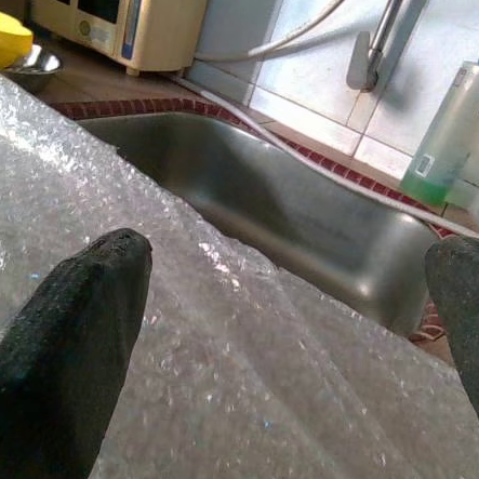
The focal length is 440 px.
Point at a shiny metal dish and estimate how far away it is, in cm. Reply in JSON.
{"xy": [32, 72], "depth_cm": 41.8}
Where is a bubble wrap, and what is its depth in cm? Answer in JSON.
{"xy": [263, 386], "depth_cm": 17.4}
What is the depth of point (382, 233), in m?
0.545
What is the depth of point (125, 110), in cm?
52.6
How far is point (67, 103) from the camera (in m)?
0.464
